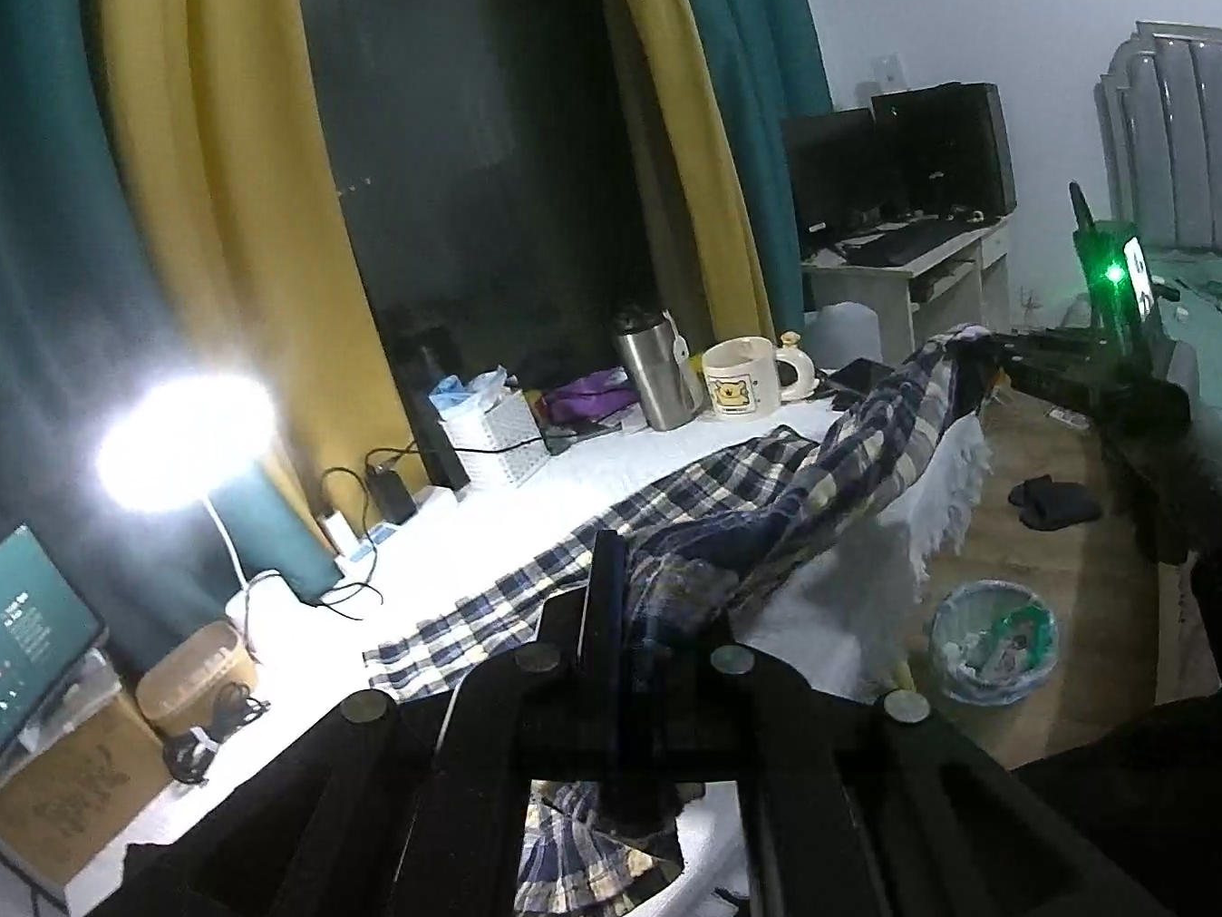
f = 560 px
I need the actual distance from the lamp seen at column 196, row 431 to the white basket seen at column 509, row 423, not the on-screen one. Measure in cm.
About 39.5 centimeters.
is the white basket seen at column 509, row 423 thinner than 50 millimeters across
no
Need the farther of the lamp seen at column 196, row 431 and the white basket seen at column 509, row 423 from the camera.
My answer is the white basket.
